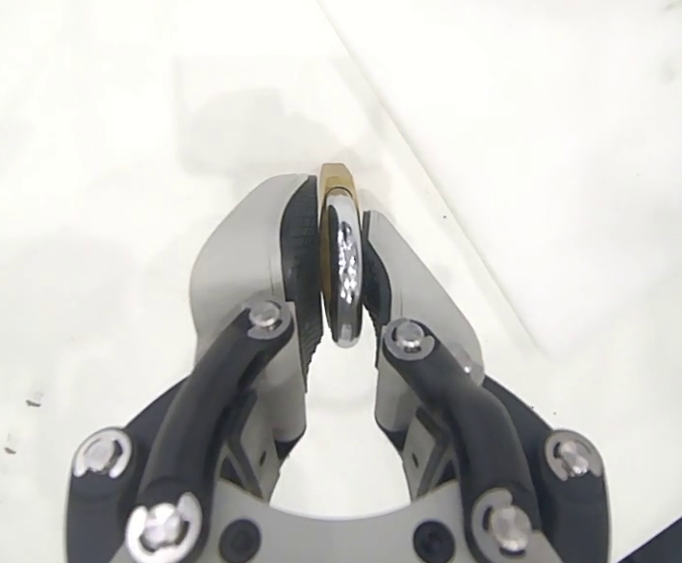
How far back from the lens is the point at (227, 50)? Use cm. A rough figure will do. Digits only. 14
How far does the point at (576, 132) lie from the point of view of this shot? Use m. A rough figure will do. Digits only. 0.16
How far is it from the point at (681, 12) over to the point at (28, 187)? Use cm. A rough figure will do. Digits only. 23
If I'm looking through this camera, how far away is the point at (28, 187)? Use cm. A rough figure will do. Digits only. 14
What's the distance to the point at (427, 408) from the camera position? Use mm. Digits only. 82
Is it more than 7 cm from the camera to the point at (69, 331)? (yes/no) Yes
